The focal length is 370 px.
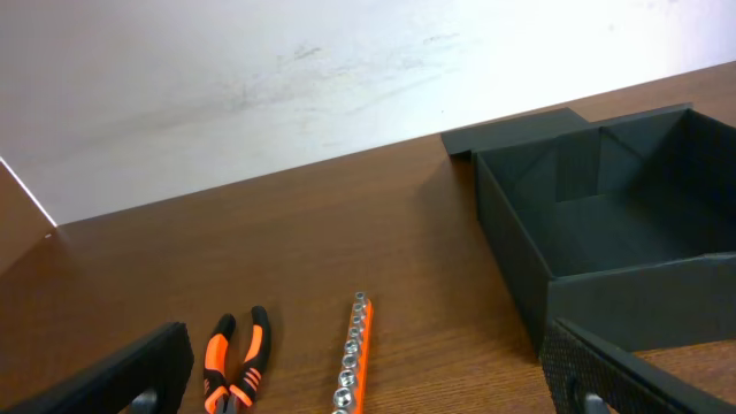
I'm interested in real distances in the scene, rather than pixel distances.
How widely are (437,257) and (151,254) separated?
15.09 inches

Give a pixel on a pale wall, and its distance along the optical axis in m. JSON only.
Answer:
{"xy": [230, 79], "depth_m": 0.553}

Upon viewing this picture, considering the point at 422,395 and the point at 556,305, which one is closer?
the point at 556,305

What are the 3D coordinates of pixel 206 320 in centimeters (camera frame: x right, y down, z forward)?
(-16.0, 11.1, 36.7)

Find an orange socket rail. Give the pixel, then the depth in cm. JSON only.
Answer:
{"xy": [353, 357], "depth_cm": 26.9}

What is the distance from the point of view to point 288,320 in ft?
1.12

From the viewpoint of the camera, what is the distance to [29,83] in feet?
1.76

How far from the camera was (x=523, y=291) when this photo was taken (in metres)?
0.27

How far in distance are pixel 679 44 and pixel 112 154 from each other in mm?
911

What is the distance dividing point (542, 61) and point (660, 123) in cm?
26.8

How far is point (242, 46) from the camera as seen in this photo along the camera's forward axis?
0.53m

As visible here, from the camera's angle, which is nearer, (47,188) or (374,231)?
(374,231)

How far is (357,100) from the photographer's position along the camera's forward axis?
1.911 feet

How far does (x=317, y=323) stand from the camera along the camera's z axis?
1.083 ft

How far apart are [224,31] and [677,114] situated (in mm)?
542

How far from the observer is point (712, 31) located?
56.5cm

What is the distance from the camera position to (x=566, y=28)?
1.794 feet

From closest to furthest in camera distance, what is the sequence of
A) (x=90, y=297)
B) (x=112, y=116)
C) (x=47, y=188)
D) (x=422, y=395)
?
(x=422, y=395) → (x=90, y=297) → (x=112, y=116) → (x=47, y=188)

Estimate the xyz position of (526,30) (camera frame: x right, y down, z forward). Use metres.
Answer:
(0.231, -0.260, 0.545)
